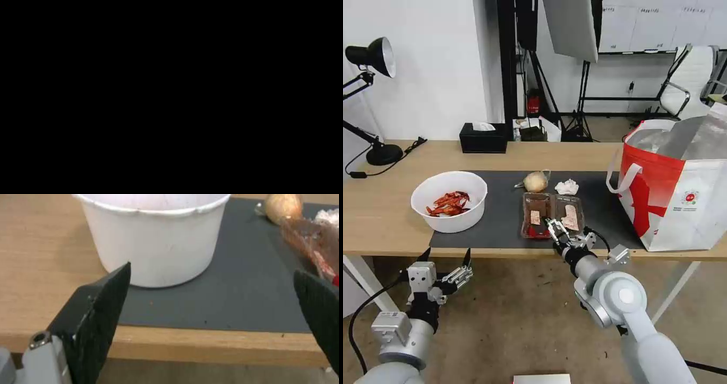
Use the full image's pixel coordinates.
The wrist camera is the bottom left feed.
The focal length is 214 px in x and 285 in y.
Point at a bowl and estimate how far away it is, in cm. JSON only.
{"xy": [151, 219], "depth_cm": 24.1}
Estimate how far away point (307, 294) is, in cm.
11.1
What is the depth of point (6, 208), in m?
0.459
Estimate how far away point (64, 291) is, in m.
0.292
